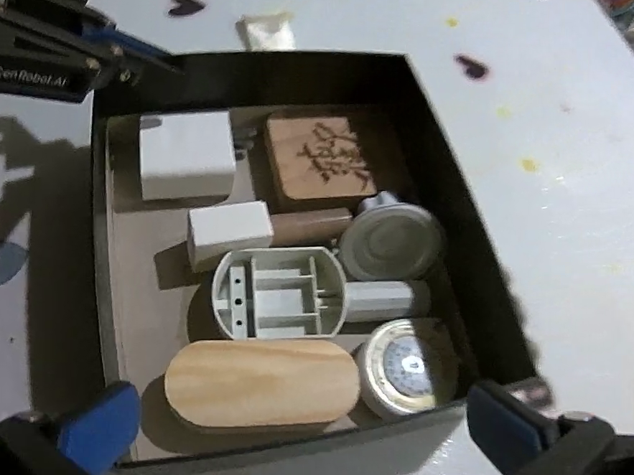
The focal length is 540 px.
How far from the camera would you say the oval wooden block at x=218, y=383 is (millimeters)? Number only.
234
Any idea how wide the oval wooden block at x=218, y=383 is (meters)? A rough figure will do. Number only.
0.04
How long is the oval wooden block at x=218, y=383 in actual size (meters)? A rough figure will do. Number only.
0.09
